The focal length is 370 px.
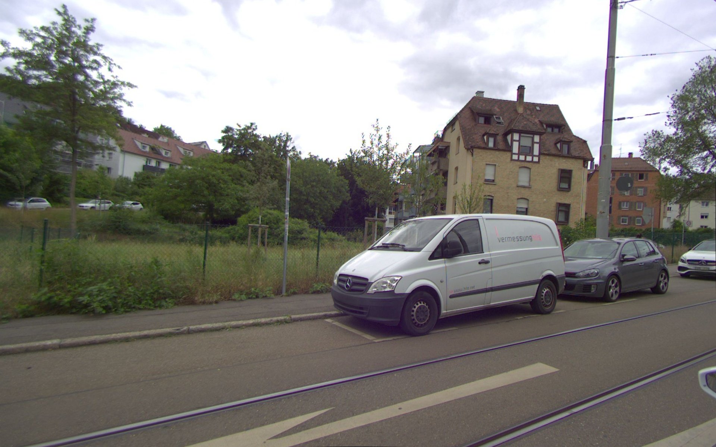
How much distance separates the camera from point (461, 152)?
3618 centimetres

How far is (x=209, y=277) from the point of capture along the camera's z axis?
760 centimetres

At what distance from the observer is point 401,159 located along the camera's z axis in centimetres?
1241

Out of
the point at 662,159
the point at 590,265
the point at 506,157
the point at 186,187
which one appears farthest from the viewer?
the point at 662,159

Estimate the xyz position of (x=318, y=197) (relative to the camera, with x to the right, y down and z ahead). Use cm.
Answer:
(-577, -384, 5050)

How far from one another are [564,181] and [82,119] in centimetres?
4109

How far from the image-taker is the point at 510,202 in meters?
35.4

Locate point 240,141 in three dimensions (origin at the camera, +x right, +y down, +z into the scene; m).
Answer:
(-15.55, -10.58, 47.64)

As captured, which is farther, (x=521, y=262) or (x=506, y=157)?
(x=506, y=157)

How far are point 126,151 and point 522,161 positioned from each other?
70487 millimetres

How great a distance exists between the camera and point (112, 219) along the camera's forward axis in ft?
107

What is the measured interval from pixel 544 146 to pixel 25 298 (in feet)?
128

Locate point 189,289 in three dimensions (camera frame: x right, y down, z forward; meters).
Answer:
(-3.41, 1.21, 7.32)

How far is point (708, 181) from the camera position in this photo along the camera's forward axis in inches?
1514

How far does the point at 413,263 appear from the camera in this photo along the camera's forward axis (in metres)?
5.48

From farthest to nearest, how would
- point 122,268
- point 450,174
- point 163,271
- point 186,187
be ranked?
point 186,187, point 450,174, point 163,271, point 122,268

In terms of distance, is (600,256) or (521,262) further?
(600,256)

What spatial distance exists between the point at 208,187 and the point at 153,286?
38.6 metres

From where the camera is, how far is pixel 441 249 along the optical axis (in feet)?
18.9

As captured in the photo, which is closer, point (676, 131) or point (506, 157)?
point (506, 157)

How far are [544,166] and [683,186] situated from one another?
16814mm

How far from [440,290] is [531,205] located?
33.7 metres

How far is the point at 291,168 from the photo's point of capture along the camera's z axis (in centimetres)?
5237
